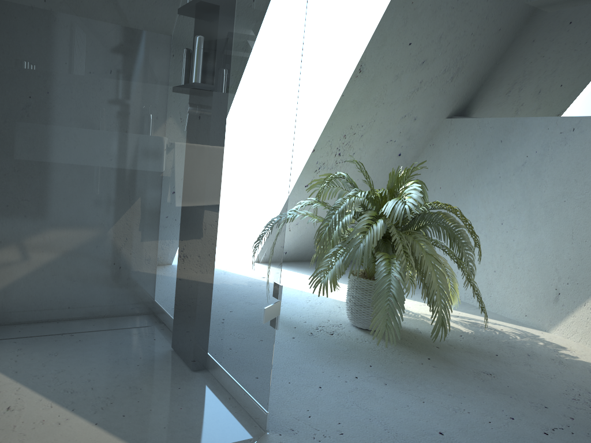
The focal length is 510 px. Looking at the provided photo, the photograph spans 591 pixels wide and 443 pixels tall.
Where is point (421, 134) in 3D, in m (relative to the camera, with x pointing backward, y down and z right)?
(-3.64, -0.62, 0.89)

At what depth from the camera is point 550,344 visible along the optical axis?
2727mm

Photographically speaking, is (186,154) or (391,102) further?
(391,102)

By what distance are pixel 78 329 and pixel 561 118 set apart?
288cm

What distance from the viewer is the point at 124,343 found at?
92 centimetres

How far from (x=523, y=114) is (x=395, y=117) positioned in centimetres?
79

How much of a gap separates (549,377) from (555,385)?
87 millimetres

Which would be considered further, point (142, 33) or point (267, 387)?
point (267, 387)

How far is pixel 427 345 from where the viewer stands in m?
2.52

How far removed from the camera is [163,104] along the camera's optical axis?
3.04 feet

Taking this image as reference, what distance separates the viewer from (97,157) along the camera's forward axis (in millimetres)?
799

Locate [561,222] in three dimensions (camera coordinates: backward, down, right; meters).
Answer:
(-2.88, 0.01, 1.50)

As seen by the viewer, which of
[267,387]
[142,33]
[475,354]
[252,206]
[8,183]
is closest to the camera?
[8,183]

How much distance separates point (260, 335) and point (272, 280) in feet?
0.52

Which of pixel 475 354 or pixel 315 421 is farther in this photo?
pixel 475 354

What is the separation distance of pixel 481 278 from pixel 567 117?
111cm

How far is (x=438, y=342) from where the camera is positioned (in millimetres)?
2577

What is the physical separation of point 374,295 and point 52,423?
151 centimetres

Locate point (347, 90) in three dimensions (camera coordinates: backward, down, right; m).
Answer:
(-3.10, -0.79, 0.31)

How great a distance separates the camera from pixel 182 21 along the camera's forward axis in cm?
94

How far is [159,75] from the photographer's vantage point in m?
0.90

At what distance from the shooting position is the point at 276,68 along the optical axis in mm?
1309

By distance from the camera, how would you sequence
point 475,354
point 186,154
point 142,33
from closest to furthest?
point 142,33
point 186,154
point 475,354
